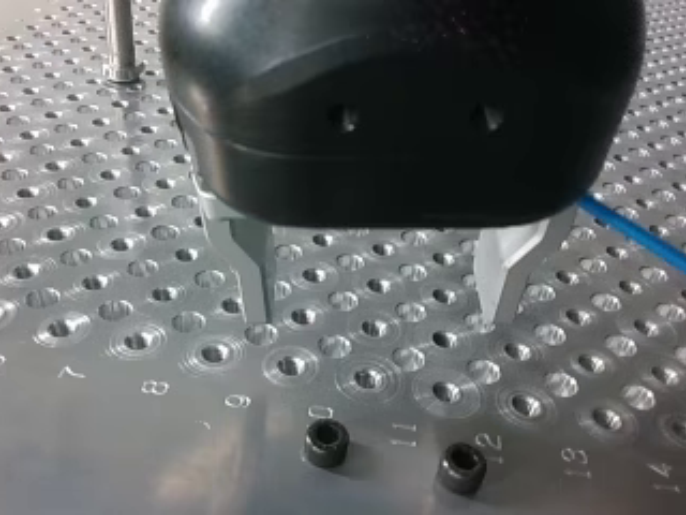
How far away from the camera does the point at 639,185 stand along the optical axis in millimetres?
274

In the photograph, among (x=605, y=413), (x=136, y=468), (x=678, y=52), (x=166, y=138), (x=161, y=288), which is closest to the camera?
(x=136, y=468)

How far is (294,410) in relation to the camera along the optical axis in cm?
15.5

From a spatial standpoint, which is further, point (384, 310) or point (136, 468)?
point (384, 310)

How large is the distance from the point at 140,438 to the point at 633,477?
112 millimetres

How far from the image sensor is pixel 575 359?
181 millimetres

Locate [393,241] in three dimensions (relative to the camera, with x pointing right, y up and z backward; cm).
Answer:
(1.7, 0.5, -22.0)

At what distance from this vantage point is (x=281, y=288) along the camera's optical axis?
194 millimetres

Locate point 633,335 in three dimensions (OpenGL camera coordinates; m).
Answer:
(0.085, -0.023, -0.192)

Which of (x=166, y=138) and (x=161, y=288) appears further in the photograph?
(x=166, y=138)

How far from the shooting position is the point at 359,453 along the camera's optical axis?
0.481 feet

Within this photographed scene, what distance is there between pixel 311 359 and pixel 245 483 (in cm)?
4.1

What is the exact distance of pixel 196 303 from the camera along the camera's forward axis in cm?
18.3

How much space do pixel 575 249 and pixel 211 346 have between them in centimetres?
13.1

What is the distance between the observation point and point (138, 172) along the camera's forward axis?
238 mm

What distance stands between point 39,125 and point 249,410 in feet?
0.560

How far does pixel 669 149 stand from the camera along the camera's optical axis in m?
0.309
